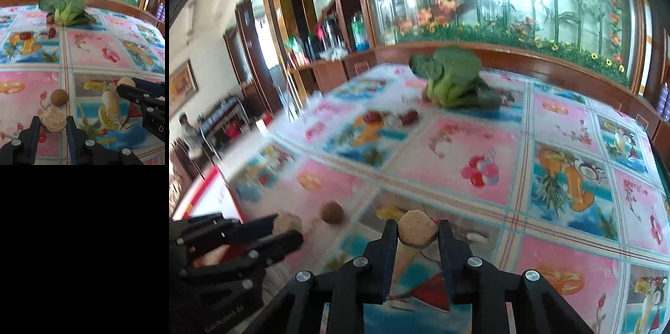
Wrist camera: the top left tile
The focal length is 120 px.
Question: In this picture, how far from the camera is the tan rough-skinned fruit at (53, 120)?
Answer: ~10.6 cm.

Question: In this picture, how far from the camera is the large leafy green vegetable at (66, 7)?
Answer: ~27.2 cm.

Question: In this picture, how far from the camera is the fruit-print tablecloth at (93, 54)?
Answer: ~24.3 cm.

